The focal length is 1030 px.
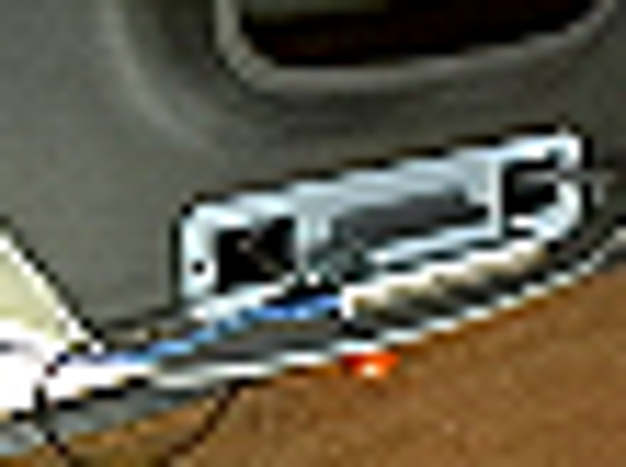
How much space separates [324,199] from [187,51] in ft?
0.324

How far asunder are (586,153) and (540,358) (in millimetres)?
705

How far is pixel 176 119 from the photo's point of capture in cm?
40.5

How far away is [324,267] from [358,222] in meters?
0.030

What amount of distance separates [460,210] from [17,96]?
0.228 metres

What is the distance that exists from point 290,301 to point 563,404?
0.895 meters

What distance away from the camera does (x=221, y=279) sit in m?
0.441

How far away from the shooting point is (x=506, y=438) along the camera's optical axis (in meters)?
1.245

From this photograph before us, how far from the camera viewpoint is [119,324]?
42.0 cm

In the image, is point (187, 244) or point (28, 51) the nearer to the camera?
point (28, 51)

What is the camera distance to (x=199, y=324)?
1.442ft

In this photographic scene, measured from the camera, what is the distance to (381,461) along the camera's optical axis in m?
1.155

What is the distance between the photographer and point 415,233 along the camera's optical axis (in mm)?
494

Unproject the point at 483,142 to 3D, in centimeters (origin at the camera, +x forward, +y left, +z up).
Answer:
(51.0, -7.9, 4.4)

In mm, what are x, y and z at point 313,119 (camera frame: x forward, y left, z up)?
(444, 1, 49)

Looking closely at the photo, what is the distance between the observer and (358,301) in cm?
45.2

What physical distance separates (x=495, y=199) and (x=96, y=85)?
0.219 metres

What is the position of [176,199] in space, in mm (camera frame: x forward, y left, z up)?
(417, 56, 14)

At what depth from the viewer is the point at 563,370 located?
1252 mm
